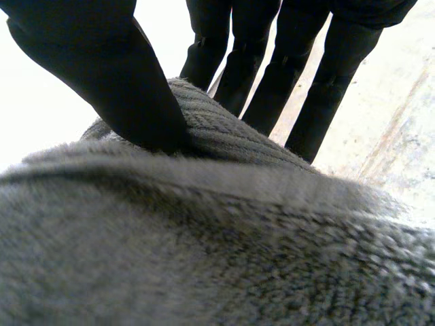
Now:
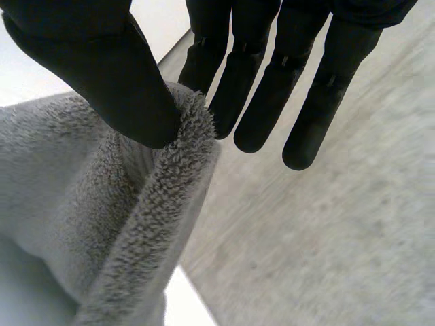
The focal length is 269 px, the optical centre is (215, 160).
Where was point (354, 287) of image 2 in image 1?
out of view
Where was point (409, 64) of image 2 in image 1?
[403, 131]
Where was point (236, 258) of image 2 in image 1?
out of view
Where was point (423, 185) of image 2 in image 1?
out of view
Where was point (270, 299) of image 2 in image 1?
out of view
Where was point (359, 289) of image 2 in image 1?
out of view
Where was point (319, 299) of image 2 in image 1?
out of view
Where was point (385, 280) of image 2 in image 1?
out of view
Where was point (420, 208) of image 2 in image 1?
out of view
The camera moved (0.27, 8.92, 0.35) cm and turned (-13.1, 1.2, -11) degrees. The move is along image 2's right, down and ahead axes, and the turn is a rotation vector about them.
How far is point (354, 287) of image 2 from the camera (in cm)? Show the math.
Same point in image 1: out of view, so can't triangulate
Estimated depth: about 50.9 cm
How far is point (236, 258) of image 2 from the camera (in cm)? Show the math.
Same point in image 1: out of view, so can't triangulate
Estimated depth: about 62.3 cm
